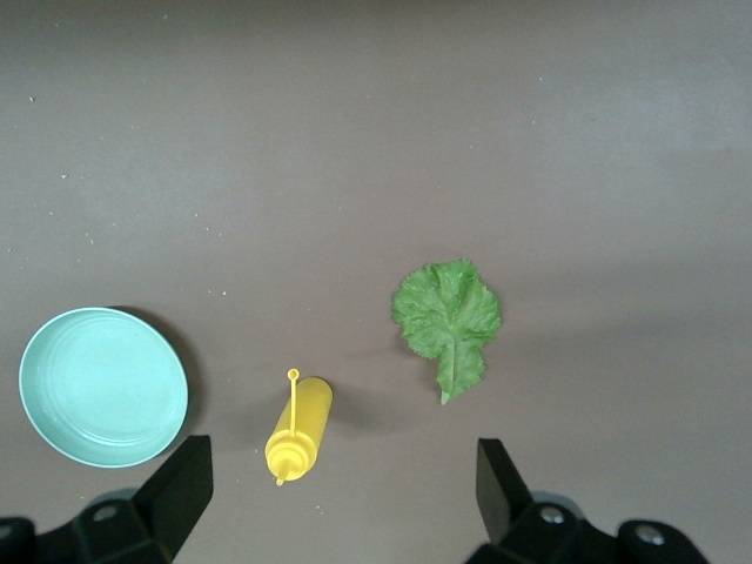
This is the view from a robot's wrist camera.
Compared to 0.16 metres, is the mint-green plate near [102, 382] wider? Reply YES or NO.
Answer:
YES
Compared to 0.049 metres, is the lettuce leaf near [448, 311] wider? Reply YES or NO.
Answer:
YES
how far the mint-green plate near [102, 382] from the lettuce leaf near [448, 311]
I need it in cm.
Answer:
Roughly 42.5 centimetres
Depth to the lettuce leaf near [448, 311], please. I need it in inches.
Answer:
Roughly 20.3 inches
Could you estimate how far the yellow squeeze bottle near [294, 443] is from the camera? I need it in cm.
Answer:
Roughly 40.4 centimetres
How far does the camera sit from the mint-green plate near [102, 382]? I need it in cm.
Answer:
Roughly 54.9 centimetres
